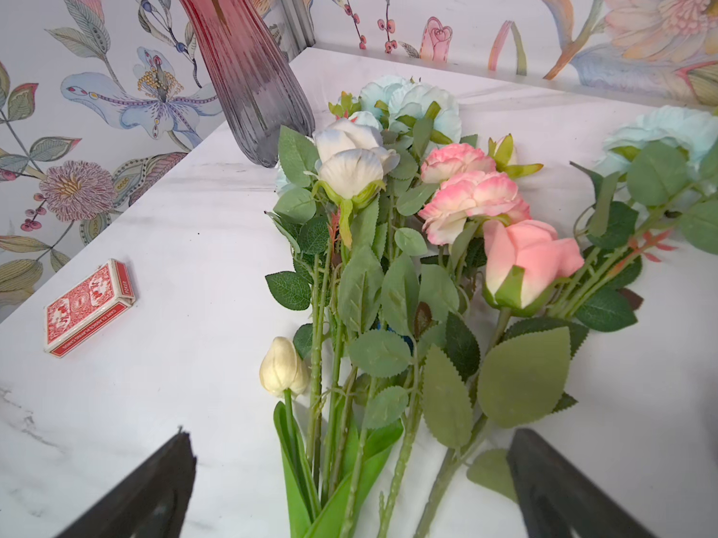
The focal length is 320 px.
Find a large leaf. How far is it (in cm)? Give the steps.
Position in the image: (527, 364)
Opposite edges: (478, 389), (568, 371)
Apparent span = √((568 − 478)² + (389 − 371)²) = 92 px
Actual span ≈ 5.4 cm
Depth = focal length × actual span / apparent span = 320 × 5.4 / 92 = 18.8 cm
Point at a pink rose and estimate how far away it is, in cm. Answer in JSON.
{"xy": [476, 193], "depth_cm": 22.1}
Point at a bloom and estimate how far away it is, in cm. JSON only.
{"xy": [79, 191], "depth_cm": 47.1}
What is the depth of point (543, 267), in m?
0.20
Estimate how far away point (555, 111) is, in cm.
33.5
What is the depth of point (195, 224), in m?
0.40
